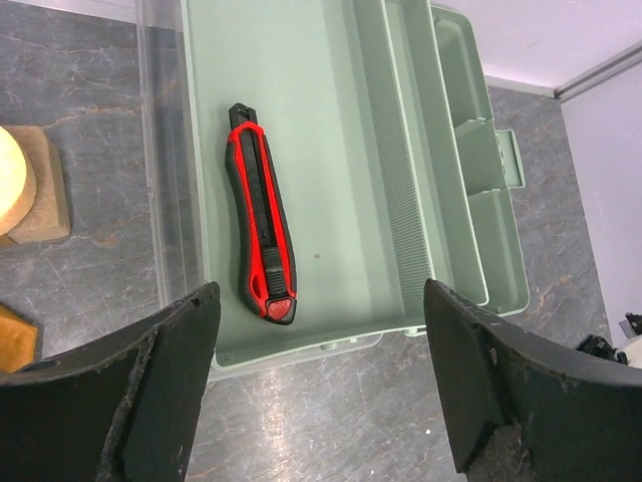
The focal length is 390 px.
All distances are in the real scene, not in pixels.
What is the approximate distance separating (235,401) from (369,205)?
0.274 meters

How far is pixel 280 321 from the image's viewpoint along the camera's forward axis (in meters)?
0.270

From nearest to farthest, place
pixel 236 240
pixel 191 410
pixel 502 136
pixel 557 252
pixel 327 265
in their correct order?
pixel 191 410 → pixel 236 240 → pixel 327 265 → pixel 502 136 → pixel 557 252

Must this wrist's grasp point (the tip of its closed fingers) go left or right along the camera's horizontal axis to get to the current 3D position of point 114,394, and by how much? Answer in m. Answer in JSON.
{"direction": "left", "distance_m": 0.039}

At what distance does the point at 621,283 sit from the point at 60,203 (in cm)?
91.9

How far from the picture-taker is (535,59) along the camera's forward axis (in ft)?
2.368

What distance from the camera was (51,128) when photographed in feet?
1.350

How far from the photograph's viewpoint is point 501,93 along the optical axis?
0.742 m

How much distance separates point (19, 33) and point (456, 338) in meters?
0.536

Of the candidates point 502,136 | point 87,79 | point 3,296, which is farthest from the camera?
point 502,136

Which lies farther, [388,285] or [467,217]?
[467,217]

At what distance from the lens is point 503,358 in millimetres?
84

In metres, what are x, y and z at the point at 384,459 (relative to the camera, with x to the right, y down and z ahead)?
(0.075, 0.281, 0.506)

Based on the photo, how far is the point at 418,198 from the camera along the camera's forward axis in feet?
0.998

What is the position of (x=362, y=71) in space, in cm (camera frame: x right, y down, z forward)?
(3.2, -15.5, 35.6)

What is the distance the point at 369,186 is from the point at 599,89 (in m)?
0.731

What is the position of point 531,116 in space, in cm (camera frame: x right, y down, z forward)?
(40.3, -24.7, 77.0)

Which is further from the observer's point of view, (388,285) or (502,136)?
(502,136)

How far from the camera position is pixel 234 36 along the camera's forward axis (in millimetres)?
309

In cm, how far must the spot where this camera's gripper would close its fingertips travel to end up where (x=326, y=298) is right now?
15.6

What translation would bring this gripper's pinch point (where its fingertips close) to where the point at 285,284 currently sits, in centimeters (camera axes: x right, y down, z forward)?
(-2.6, 0.9, 12.1)

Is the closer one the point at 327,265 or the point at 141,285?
the point at 327,265

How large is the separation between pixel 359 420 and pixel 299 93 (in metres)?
0.397

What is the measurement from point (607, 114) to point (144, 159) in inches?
33.42

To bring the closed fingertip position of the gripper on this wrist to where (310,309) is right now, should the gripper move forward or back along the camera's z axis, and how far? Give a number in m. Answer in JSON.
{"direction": "forward", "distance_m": 0.147}

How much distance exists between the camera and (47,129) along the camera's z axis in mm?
410

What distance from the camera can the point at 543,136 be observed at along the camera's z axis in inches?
30.50
